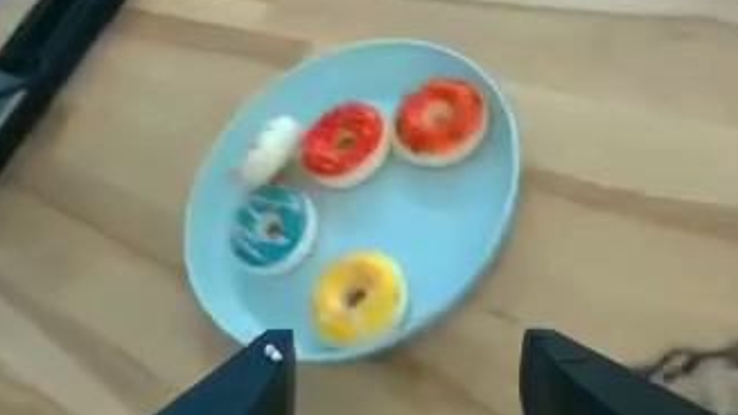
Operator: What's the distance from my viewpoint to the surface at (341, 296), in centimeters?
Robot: 34 centimeters
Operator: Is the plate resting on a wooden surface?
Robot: Yes, the plate is resting on a wooden surface.
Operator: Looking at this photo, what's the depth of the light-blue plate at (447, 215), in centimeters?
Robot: 36 centimeters
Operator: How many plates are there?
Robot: There is one plate.
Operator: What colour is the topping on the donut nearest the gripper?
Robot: The topping on that donut is yellow.
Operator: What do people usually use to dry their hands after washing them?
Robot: A towel
